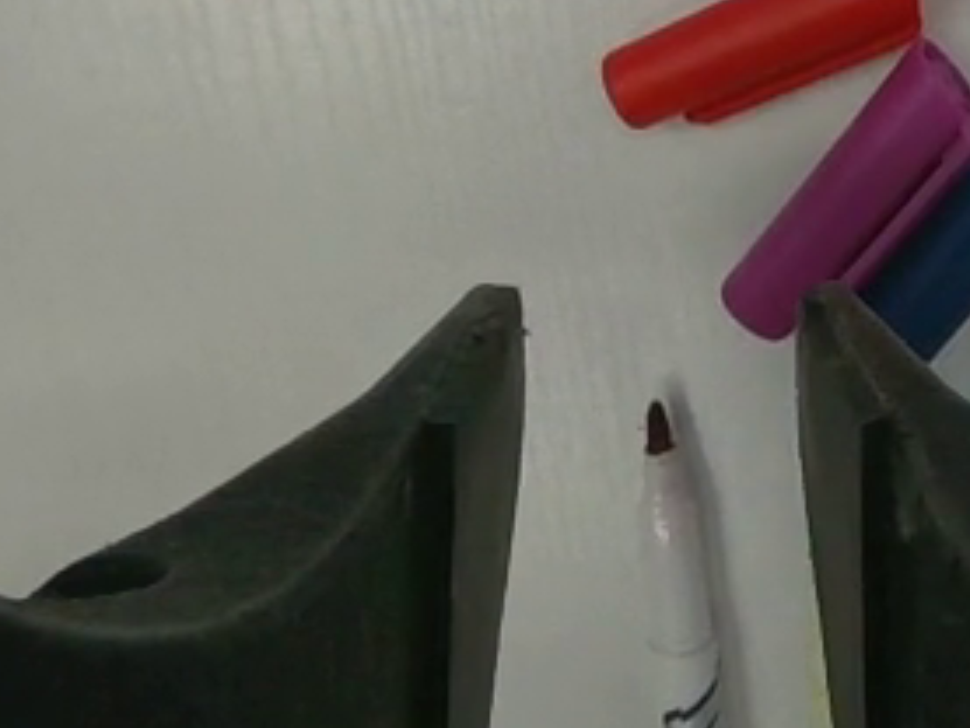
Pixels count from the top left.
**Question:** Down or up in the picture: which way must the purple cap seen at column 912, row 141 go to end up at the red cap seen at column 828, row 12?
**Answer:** up

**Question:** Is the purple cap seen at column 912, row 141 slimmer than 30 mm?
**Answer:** Yes

